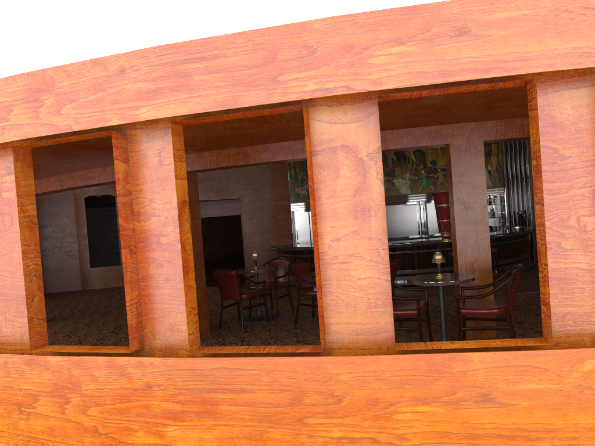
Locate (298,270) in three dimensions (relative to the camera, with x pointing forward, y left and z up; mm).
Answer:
(6958, -12, -551)

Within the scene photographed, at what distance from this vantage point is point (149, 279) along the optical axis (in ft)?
11.3

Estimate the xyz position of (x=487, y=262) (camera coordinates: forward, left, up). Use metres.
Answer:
(5.36, -1.98, -0.33)

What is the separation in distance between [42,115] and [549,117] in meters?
3.14

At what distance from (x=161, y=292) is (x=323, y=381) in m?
1.24

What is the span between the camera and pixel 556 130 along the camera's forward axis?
9.53 ft

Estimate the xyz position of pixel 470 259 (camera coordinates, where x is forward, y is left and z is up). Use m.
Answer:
(5.38, -1.81, -0.31)

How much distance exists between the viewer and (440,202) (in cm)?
760

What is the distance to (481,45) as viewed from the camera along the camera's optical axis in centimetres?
273

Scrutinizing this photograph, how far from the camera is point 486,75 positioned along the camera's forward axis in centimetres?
273

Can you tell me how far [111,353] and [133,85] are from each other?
1.81 metres

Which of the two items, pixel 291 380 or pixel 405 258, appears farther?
pixel 405 258

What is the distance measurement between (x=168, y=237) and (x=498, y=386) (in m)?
2.18

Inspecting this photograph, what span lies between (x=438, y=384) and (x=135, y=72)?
8.39ft

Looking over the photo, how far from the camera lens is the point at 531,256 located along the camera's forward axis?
14.8 m

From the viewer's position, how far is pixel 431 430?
2.85 meters

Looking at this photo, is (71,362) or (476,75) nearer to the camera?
(476,75)

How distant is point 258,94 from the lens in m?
2.96

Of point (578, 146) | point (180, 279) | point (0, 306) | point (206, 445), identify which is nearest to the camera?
point (578, 146)

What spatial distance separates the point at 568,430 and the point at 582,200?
1.25 metres

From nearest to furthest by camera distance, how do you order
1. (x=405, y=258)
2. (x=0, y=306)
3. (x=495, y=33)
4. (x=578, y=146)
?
(x=495, y=33)
(x=578, y=146)
(x=0, y=306)
(x=405, y=258)

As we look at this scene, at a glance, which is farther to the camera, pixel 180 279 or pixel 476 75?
pixel 180 279

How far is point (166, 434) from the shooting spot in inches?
126
